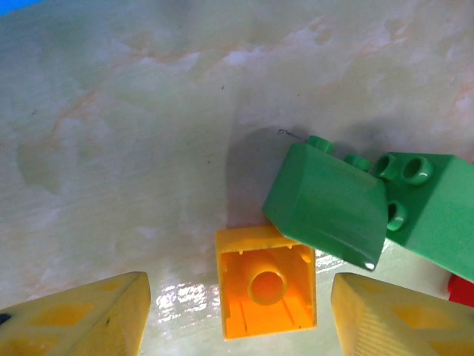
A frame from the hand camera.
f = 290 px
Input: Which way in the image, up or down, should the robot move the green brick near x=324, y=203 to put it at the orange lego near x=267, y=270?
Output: down
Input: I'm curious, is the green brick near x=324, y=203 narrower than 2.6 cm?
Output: Nope.
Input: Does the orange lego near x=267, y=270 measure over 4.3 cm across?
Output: Nope.
